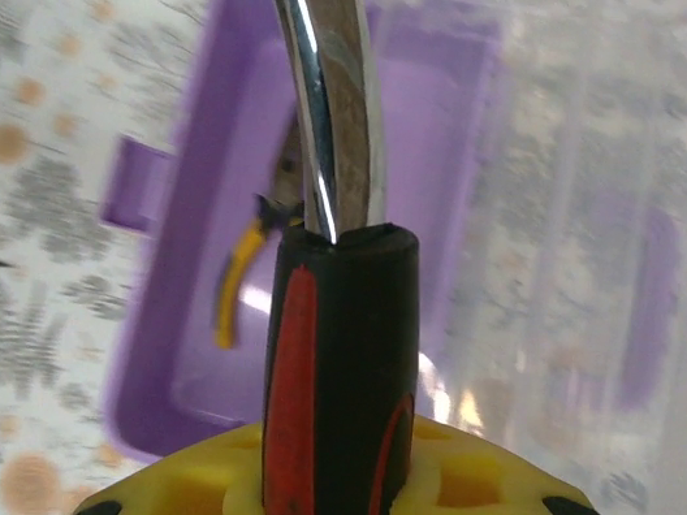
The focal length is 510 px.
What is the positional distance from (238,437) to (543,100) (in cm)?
31.3

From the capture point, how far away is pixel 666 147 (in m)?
0.320

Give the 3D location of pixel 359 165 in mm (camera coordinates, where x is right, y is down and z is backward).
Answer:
(2, -11, -61)

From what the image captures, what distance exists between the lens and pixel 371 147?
62mm

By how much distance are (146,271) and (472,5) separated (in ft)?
0.687

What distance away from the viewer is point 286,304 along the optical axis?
5.9 cm

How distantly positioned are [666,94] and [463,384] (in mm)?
223

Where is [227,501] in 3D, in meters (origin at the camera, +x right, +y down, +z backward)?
(-0.015, 0.031, -0.064)

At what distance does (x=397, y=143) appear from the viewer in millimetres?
326

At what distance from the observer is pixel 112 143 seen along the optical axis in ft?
1.108

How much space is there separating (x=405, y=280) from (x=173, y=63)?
13.21 inches

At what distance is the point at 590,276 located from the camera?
12.37 inches

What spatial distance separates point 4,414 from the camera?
32.2 cm

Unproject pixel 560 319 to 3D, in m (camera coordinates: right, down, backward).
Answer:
(0.131, 0.037, -0.312)

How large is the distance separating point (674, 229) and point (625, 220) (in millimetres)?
29

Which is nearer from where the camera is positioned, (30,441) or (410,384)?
(410,384)

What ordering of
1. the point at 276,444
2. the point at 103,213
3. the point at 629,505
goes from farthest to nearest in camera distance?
the point at 629,505 → the point at 103,213 → the point at 276,444

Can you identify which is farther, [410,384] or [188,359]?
[188,359]

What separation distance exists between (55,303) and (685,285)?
0.397 meters

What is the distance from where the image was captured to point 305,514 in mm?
61

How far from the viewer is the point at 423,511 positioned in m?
0.061

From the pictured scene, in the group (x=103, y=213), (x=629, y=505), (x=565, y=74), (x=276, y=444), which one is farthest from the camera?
(x=565, y=74)

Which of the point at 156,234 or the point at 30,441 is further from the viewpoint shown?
the point at 30,441
